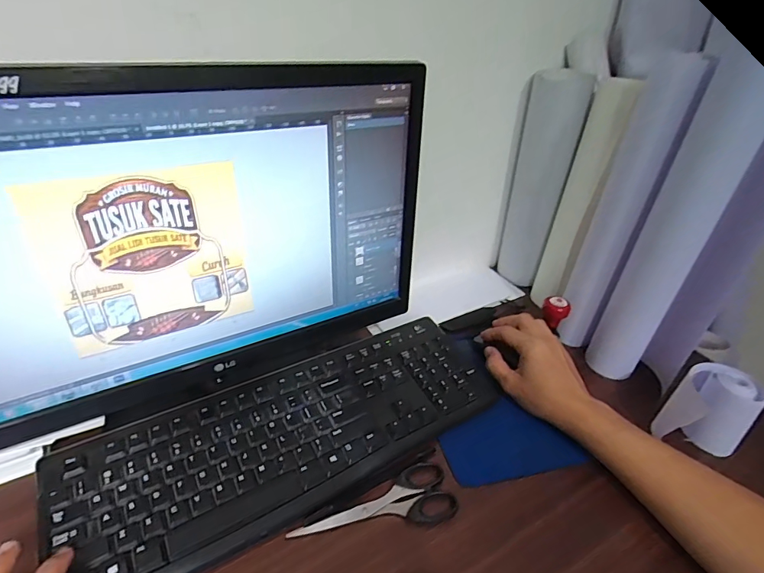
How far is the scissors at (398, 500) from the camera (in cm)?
39.1
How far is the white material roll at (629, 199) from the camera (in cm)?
50.7
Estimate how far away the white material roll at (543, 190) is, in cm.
64.0
